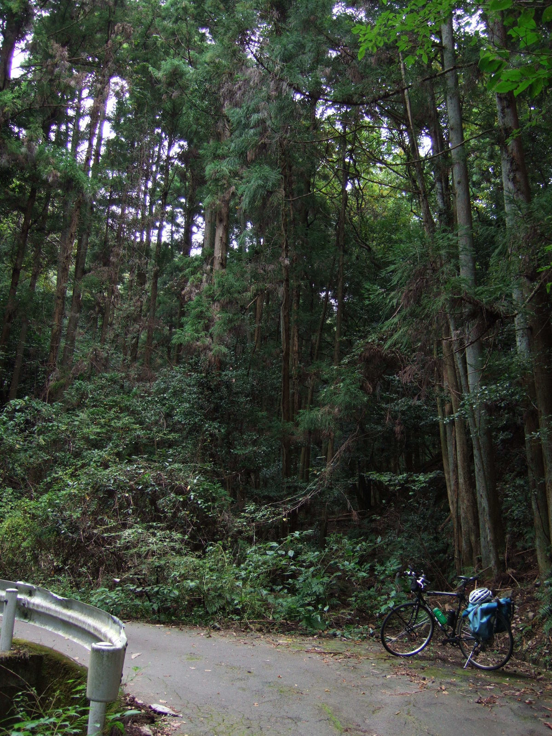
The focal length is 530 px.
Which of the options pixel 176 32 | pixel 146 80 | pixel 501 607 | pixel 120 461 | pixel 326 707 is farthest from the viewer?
pixel 146 80

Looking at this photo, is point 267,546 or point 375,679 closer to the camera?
point 375,679

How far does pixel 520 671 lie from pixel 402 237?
665 centimetres

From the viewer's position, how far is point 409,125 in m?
13.3

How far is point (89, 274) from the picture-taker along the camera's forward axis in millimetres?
21625

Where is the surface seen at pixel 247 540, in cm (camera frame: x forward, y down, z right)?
(1209, 390, -65)

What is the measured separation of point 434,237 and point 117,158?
19.7 meters

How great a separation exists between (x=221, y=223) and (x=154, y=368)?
23.1ft

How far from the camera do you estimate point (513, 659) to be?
762 cm

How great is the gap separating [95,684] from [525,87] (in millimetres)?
4728

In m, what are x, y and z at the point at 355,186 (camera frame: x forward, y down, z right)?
(18.52, -6.32, 2.76)

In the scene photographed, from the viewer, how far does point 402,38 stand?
5836 mm

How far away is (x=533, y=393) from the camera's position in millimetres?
9148

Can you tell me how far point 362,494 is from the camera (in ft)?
73.2

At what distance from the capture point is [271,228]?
1692cm

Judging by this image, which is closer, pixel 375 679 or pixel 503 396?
pixel 375 679

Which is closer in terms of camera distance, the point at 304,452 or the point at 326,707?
the point at 326,707

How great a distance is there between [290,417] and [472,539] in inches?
255

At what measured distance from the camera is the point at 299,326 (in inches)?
827

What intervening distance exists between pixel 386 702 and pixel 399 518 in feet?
38.4

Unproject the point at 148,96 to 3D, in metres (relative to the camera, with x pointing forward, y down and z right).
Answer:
(23.17, -11.80, -5.53)

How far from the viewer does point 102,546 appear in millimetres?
8906

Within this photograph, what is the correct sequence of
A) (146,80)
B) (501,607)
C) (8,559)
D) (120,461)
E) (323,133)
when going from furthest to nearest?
(146,80) > (323,133) > (120,461) > (8,559) > (501,607)
